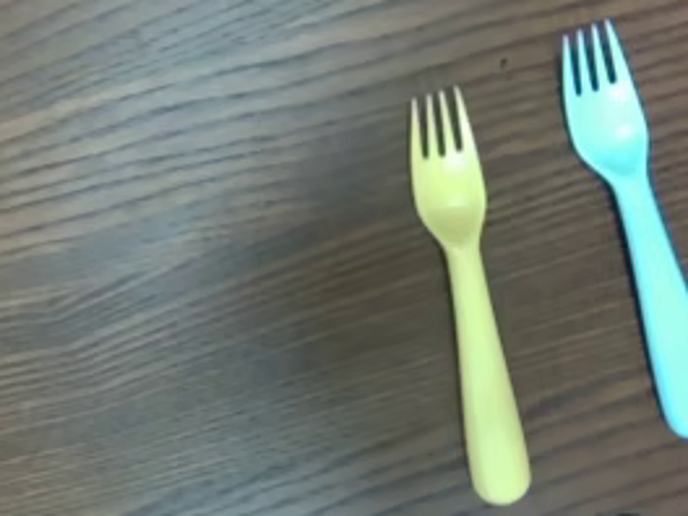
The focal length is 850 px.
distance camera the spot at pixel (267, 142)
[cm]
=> around 32.3 centimeters
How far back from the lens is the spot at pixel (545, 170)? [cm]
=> around 33.4 centimeters
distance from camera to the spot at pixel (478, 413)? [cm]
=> around 33.7 centimeters
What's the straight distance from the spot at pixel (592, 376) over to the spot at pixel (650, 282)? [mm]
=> around 42 millimeters
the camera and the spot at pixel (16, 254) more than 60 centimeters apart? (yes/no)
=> no
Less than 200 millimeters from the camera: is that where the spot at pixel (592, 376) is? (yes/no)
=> no
